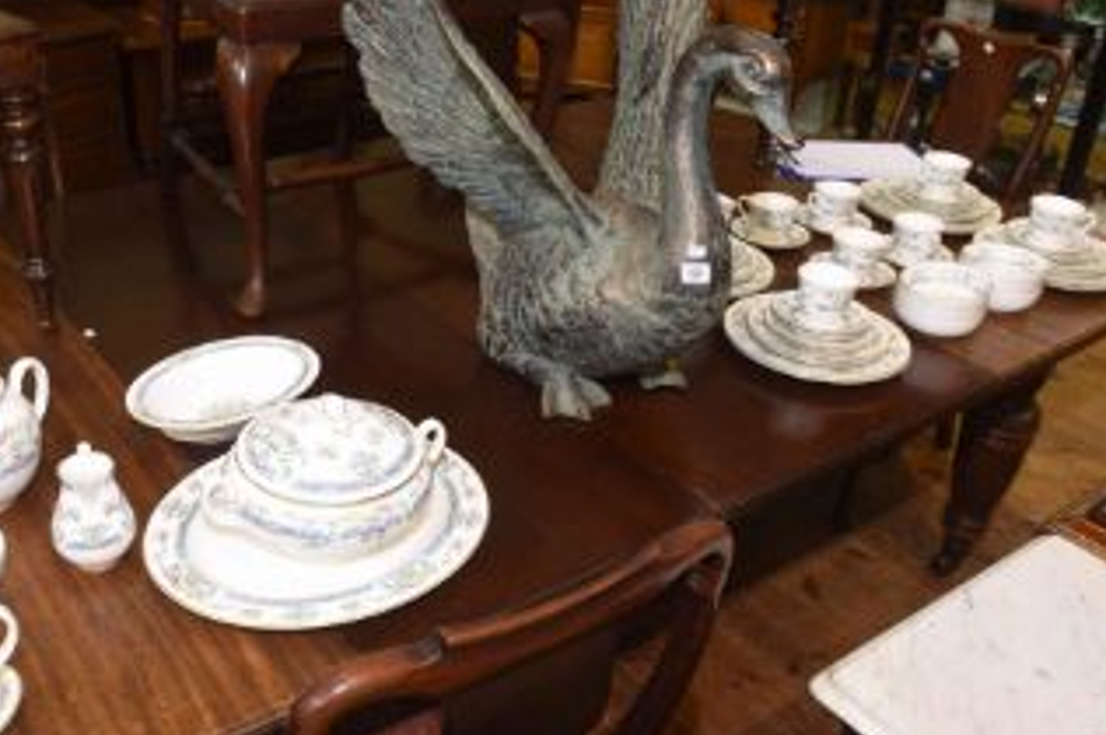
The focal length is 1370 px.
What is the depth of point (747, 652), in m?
2.15
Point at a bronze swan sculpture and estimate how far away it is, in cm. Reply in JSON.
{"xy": [519, 183], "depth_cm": 151.5}
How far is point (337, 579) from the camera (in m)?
1.27
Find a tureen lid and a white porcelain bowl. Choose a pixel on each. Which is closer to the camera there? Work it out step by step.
Tureen lid: pixel (330, 449), depth ≈ 125.8 cm
White porcelain bowl: pixel (222, 386), depth ≈ 157.2 cm
Comparison: 125.8 < 157.2
Answer: tureen lid
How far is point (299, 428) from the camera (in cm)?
126.9
